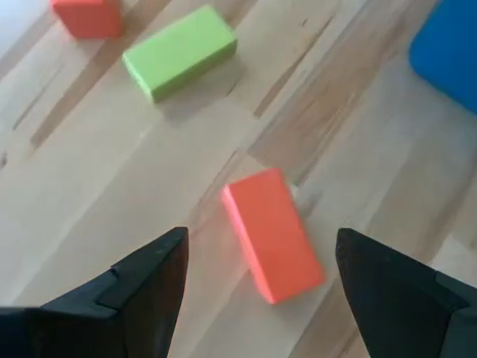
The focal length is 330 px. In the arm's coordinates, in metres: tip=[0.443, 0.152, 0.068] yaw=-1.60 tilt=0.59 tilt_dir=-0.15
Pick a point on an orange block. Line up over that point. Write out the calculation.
Orange block: at (271, 249)
Where the gripper would land: (253, 250)
Gap right in the picture ≈ 0.009 m
Gap up in the picture ≈ 0.001 m
Picture right, in the arm's axes = (cos(yaw), sin(yaw)) = (cos(-1.60), sin(-1.60)) = (-0.029, -1.000)
Picture up, in the arm's axes = (-sin(yaw), cos(yaw)) = (1.000, -0.029)
Move = gap right × picture right + gap up × picture up = 0.009 × (-0.029, -1.000) + 0.001 × (1.000, -0.029) = (0.001, -0.009) m
New position = tip + move = (0.443, 0.152) + (0.001, -0.009) = (0.444, 0.143) m
Distance to move = √(0.001² + (-0.009)²) = 0.009 m
Lined up before moving (within 0.02 m)? 0.009 < 0.02, so yes
